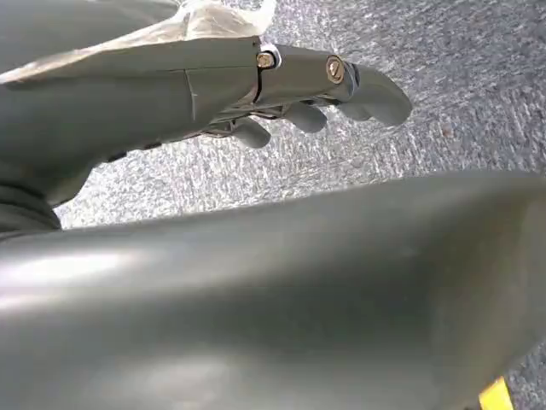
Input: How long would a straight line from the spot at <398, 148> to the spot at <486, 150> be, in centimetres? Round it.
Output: About 13 centimetres apart.
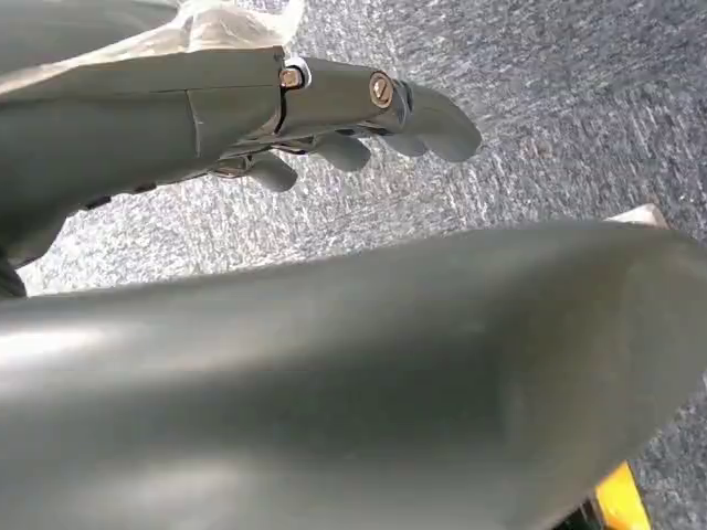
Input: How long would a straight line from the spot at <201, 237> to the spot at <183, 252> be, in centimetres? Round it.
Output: About 4 centimetres apart.
